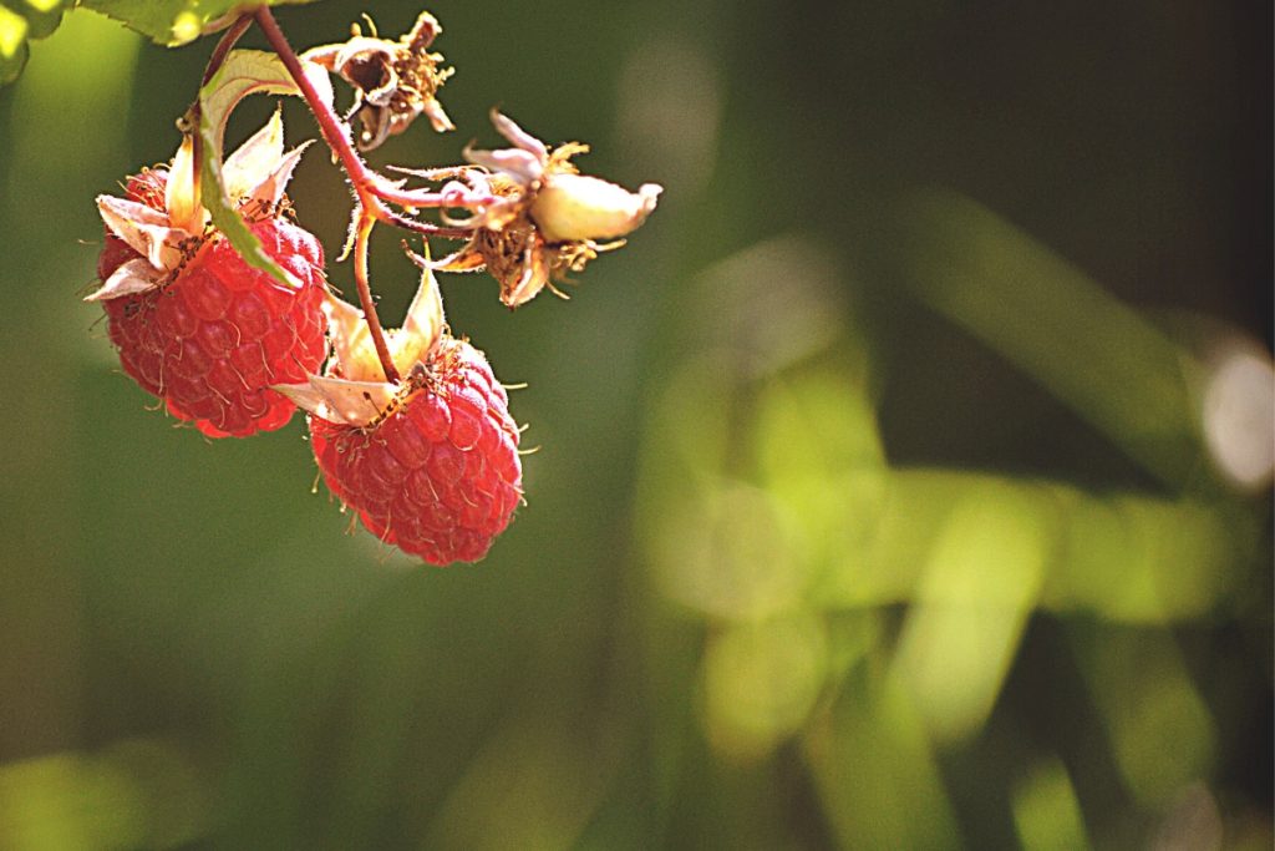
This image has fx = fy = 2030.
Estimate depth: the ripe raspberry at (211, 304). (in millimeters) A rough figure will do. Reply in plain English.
Somewhere near 157 millimeters.
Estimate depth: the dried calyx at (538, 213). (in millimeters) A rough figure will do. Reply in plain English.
Somewhere near 146 millimeters.
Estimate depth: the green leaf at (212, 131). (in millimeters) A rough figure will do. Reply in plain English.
Somewhere near 140 millimeters.
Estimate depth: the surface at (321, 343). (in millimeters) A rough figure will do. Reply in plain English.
Somewhere near 162 millimeters.
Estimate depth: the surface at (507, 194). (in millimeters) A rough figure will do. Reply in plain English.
Somewhere near 149 millimeters.
